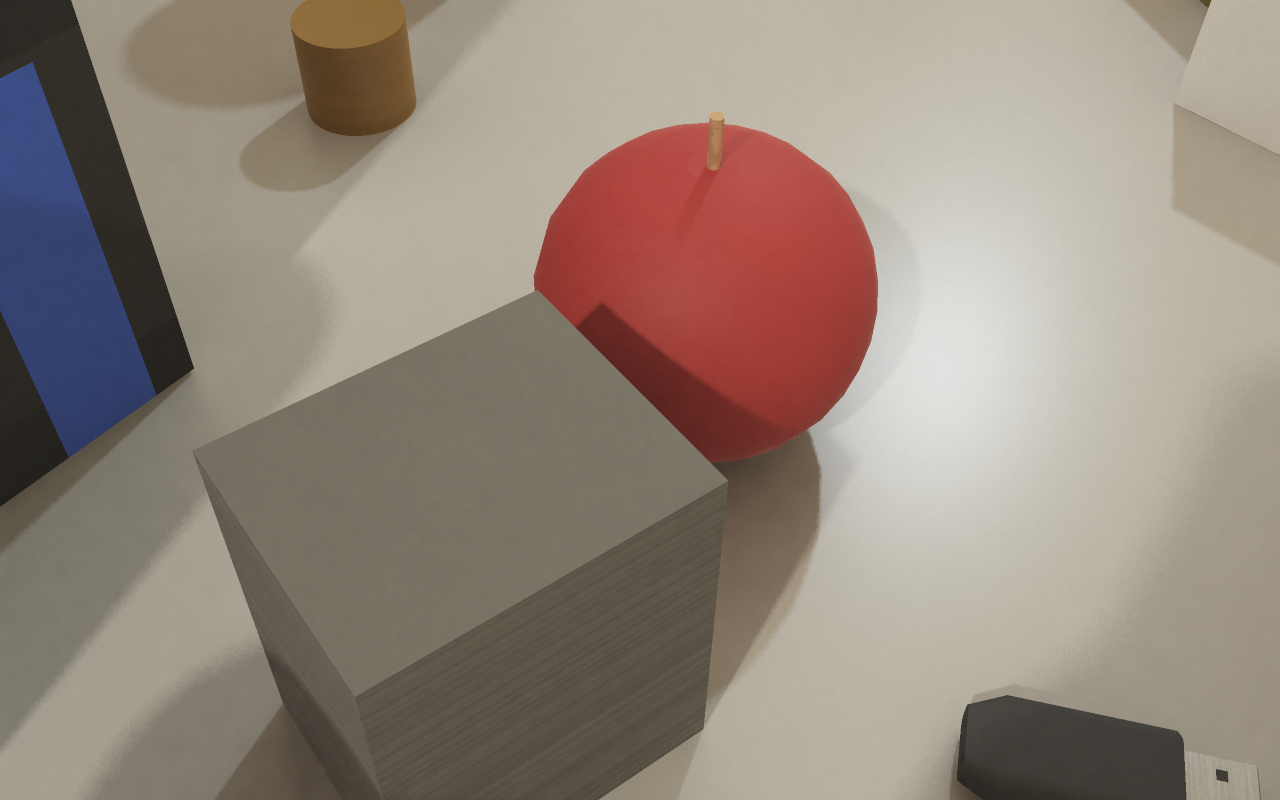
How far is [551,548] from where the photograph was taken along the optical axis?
0.162 meters

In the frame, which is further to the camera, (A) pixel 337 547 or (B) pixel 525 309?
(B) pixel 525 309

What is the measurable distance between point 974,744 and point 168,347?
0.170 metres

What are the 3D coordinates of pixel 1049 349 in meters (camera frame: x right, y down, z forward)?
(0.087, -0.011, 0.279)

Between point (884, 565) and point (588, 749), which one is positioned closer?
point (588, 749)

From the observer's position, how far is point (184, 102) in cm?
33.6

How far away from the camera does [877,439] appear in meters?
0.261

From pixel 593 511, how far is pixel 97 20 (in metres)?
0.271

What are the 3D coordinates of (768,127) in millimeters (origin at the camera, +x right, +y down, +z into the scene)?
(33, -69, 332)

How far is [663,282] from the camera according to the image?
21.6 centimetres

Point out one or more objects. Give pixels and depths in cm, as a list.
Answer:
- cylinder (354, 64): 31.2 cm

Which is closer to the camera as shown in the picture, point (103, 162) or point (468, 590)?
point (468, 590)

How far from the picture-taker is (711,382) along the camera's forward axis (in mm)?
219

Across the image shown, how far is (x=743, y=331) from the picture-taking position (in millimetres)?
216

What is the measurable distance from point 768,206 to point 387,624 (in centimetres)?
10.2

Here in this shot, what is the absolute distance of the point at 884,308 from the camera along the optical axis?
28.7 centimetres

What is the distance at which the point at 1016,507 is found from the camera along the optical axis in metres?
0.250

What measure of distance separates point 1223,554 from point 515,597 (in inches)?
5.91
